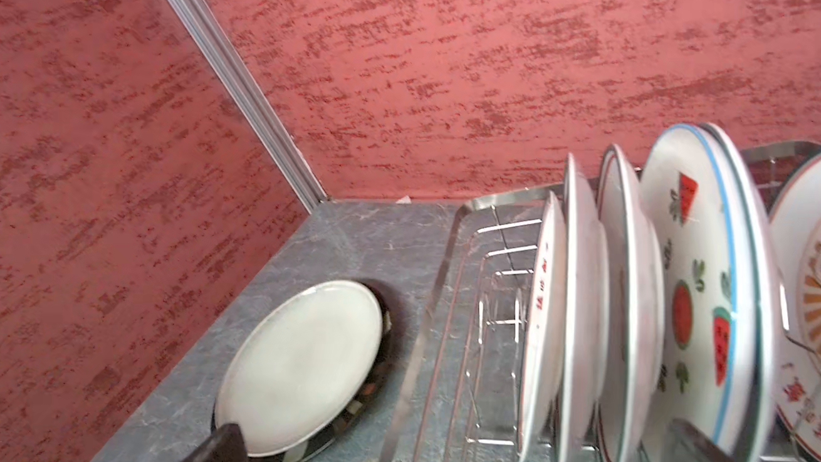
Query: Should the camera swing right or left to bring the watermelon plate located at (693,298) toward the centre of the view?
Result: right
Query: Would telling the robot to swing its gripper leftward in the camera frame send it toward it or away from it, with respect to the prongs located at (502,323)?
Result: away from it
